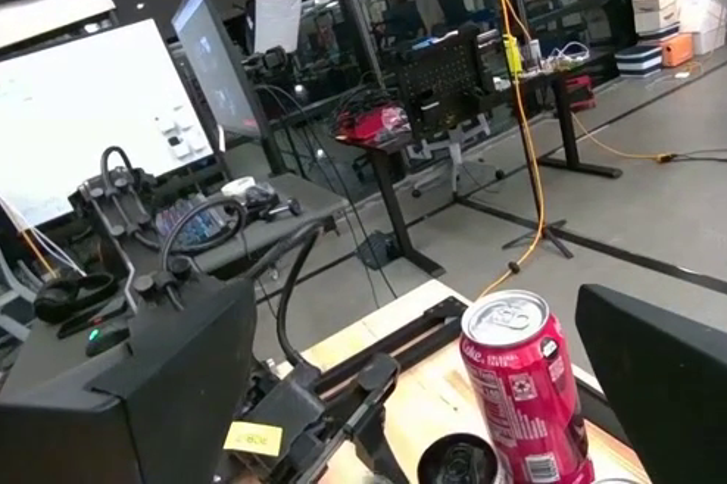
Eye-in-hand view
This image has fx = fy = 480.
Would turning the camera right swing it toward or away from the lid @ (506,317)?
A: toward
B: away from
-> A
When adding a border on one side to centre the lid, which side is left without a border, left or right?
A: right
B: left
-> B
